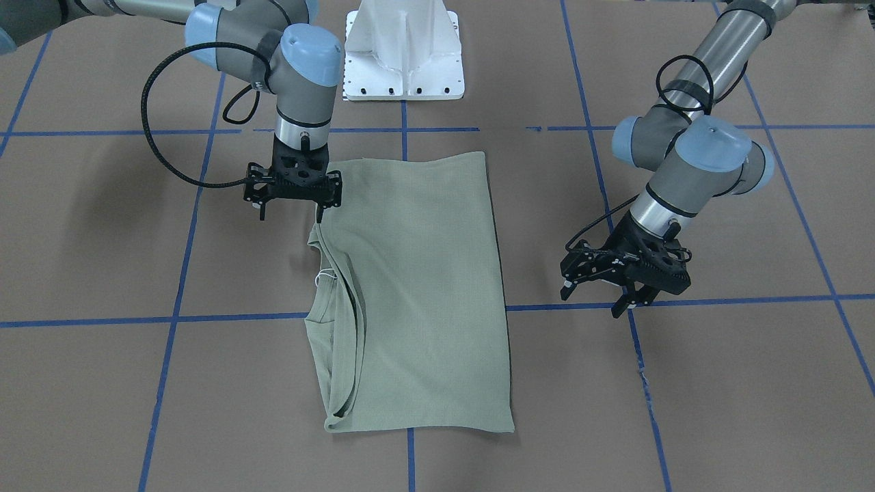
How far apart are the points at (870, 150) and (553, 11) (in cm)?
77.3
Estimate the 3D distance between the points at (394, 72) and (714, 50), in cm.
61.6
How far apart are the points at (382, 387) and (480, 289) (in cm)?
23.9
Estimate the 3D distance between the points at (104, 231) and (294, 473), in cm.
57.0
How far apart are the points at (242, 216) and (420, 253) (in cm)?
34.4
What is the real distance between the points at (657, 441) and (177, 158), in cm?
102.6
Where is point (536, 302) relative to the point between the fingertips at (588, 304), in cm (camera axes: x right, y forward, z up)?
-6.5, 9.2, -0.7
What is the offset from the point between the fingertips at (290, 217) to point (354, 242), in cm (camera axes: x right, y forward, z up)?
10.0, 5.2, -4.2
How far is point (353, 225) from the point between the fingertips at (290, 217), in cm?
12.2
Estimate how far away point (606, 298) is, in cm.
85.9
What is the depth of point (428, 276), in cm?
85.1
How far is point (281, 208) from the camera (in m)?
0.910
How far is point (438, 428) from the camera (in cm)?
75.2
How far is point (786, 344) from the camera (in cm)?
84.2
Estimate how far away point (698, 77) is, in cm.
72.4
